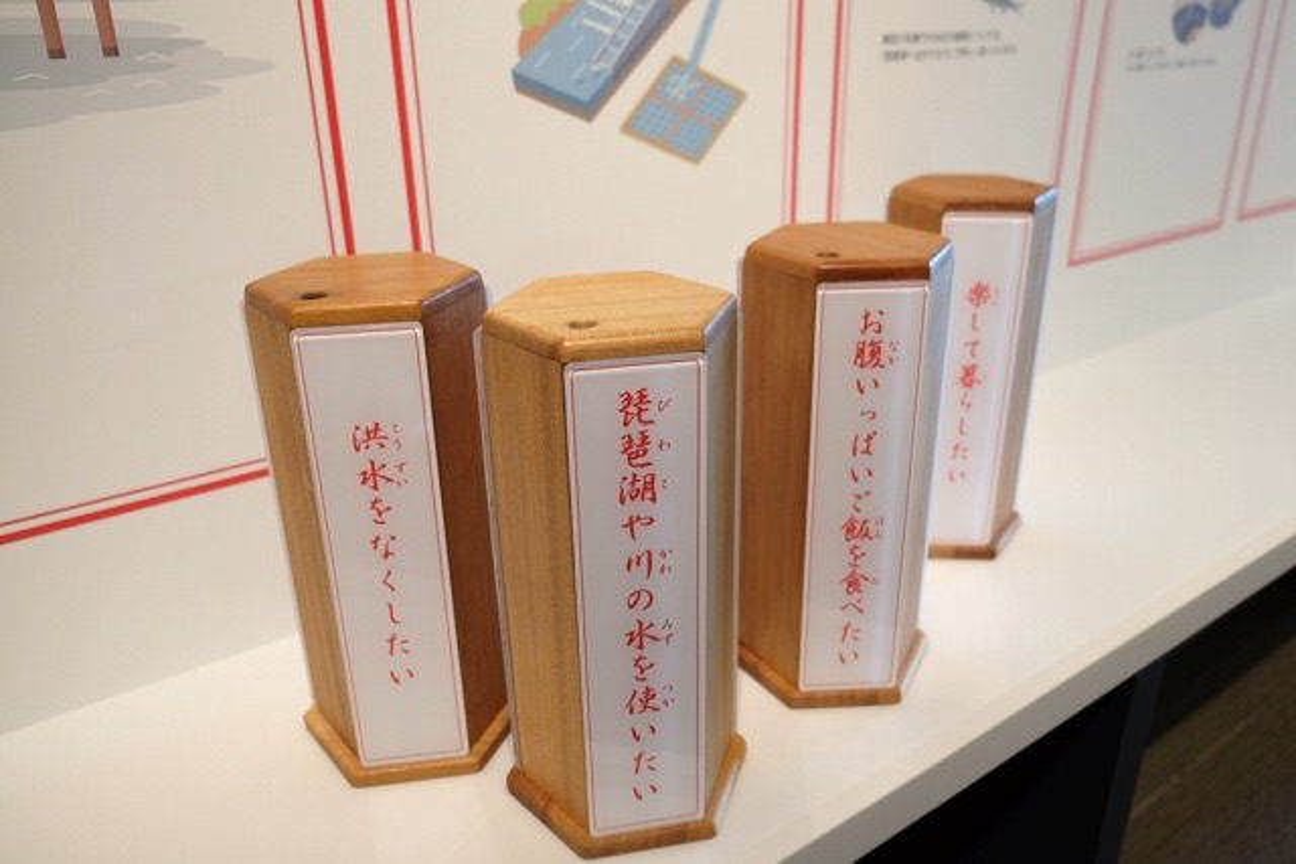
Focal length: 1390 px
Looking through the camera, the tall wooden box located at 618,553 is about 59.1 cm away.
Seen from the camera, the wooden fortune box located at 383,508 lies at a depth of 62.9 cm.
The spot at pixel 778,296 has a depth from the camera of 67.9 cm.
Along the camera's viewing axis, the wooden box lid located at 608,316 is 58.2 cm out.
The spot at pixel 389,601 sits 64.6 cm from the camera.
